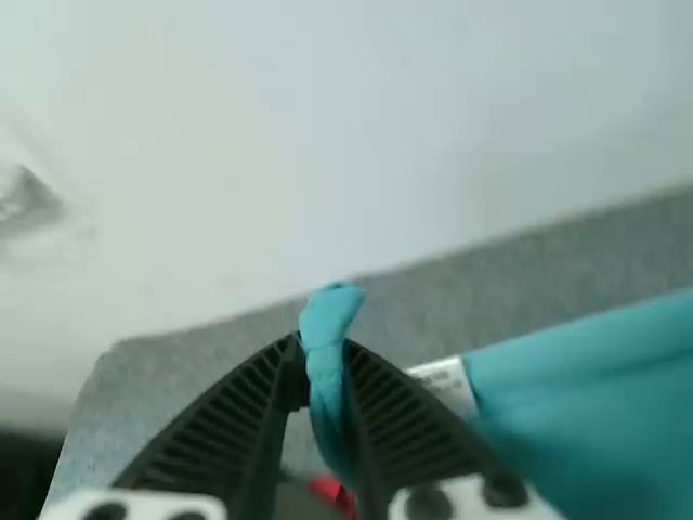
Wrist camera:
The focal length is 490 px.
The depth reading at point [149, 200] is 48.2 cm.
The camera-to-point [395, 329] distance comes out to 52.5 cm.
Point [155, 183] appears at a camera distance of 46.9 cm.
